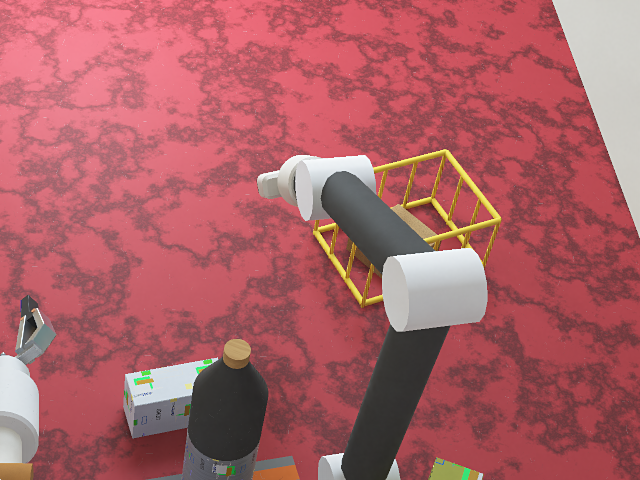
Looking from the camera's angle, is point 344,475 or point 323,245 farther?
point 323,245

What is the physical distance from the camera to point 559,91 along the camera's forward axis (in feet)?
7.71

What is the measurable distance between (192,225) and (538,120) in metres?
0.68

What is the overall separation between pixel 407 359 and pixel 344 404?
49.1cm

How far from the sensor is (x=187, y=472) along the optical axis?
157.7 centimetres

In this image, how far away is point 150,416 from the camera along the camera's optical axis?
1682mm

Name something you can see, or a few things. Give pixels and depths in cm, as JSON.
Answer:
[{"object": "bottle", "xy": [226, 418], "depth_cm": 146.2}]

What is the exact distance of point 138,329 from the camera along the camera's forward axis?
1.83 meters

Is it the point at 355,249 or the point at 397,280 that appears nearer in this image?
the point at 397,280

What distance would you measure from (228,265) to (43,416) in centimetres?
38.0

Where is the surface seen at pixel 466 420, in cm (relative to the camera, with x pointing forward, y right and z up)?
(180.7, 20.5, -25.3)

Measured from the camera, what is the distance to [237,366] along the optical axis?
4.711 feet

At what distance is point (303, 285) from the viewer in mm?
1936

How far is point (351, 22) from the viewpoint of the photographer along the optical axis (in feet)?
7.88

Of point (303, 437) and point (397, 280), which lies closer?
point (397, 280)

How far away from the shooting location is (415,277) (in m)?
1.23

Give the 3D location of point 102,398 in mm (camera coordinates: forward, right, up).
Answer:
(1743, -294, -214)

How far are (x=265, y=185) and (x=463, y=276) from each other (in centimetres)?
50.8
